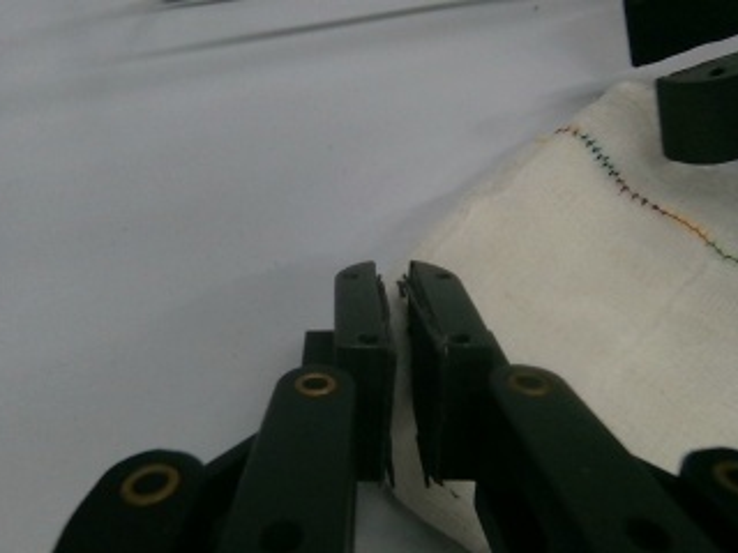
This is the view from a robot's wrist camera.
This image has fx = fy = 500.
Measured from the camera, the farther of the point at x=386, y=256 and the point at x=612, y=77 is the point at x=612, y=77.
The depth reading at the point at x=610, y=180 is 14.1 centimetres.
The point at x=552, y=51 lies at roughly 18.7 centimetres from the camera.
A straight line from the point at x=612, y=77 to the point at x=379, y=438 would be 17.0 centimetres long.
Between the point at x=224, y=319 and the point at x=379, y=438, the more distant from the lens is the point at x=224, y=319.
